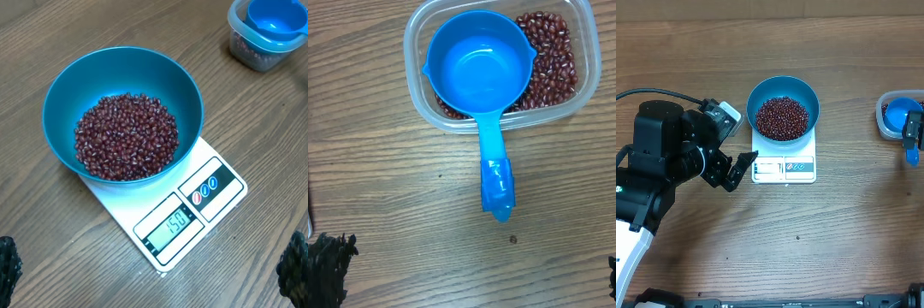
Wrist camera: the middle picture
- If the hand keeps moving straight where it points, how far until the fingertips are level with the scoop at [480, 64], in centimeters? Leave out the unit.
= 20.7
